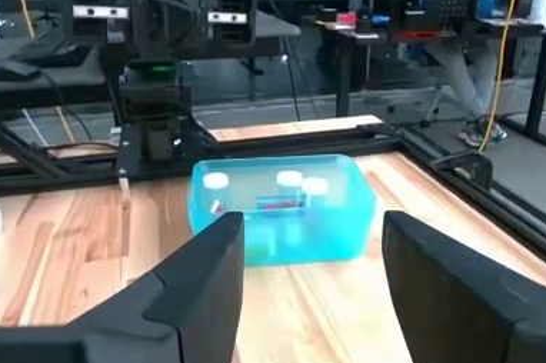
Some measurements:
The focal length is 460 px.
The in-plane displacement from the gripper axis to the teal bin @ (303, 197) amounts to 0.6 in to the right and 6.1 in down.
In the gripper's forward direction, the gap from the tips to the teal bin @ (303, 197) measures 12.8 in.
